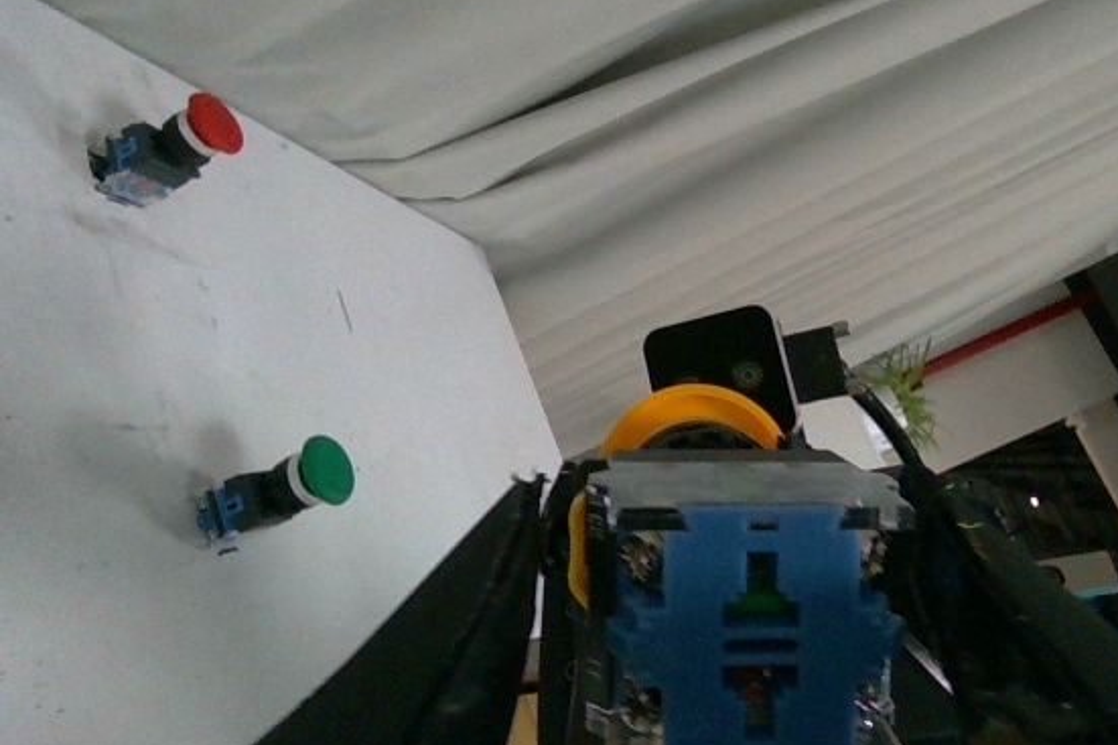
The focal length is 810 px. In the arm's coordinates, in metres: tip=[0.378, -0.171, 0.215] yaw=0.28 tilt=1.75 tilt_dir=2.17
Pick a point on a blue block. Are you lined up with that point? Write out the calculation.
Blue block: at (751, 628)
Spot straight below the gripper: (722, 483)
Offset right in the image ≈ 0.011 m
Offset up in the image ≈ -0.015 m
Image right, in the arm's axes = (cos(yaw), sin(yaw)) = (cos(0.28), sin(0.28)) = (0.961, 0.276)
Image up, in the arm's axes = (-sin(yaw), cos(yaw)) = (-0.276, 0.961)
Move = offset right × image right + offset up × image up = 0.011 × (0.961, 0.276) + (-0.015) × (-0.276, 0.961) = (0.015, -0.011) m
New position = tip + move = (0.378, -0.171) + (0.015, -0.011) = (0.393, -0.182) m
Distance to move = √(0.015² + (-0.011)²) = 0.019 m
Lined up (within 0.02 m)? 0.019 < 0.02, so yes
